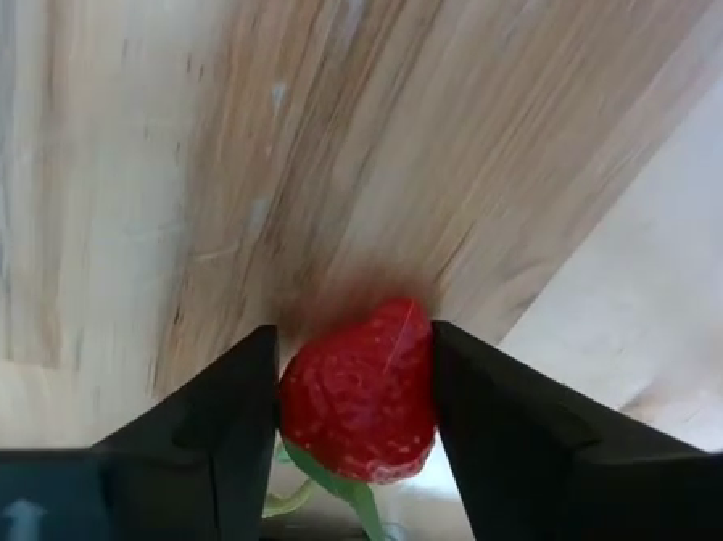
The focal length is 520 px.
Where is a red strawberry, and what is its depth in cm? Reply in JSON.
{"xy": [356, 401], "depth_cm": 9.1}
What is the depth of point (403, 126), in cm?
8.2
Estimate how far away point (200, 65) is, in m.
0.075
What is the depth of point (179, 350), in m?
0.117
